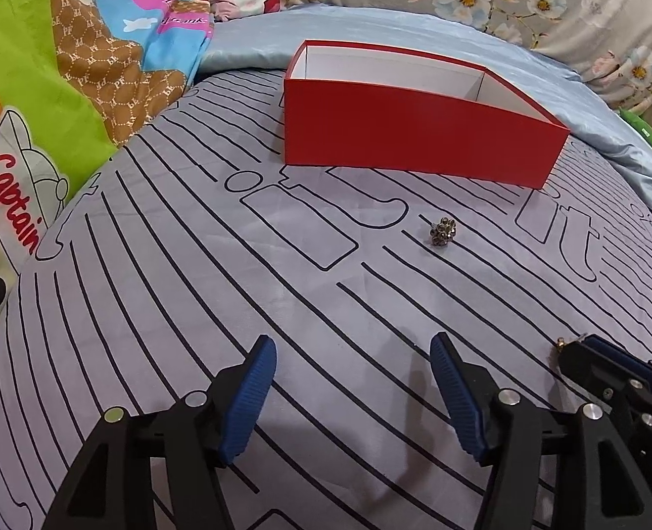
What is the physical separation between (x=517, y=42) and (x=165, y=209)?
1.32 metres

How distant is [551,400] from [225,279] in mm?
175

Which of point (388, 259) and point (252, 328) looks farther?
point (388, 259)

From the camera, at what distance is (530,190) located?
0.22 metres

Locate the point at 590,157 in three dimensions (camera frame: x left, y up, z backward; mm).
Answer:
(-383, 156, -296)

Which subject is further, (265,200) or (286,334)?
(265,200)

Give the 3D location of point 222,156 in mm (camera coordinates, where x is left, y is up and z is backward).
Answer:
(81, 83, -216)

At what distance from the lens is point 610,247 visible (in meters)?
0.18

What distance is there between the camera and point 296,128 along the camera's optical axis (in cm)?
18.8

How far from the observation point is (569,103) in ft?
1.35

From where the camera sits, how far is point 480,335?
133 millimetres

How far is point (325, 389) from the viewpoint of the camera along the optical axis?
0.383ft

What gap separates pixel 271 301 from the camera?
5.56 inches

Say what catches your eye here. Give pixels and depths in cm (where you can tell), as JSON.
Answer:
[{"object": "round gold earring", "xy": [442, 232], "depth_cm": 16.1}, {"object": "open red box", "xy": [414, 130], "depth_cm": 18.6}, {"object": "pale blue quilt", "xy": [598, 110]}, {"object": "colourful cartoon blanket", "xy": [54, 60]}]

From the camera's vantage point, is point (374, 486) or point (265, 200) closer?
point (374, 486)

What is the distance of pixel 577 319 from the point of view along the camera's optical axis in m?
0.14

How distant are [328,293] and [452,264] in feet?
0.24

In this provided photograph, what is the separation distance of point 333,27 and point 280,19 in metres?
0.20
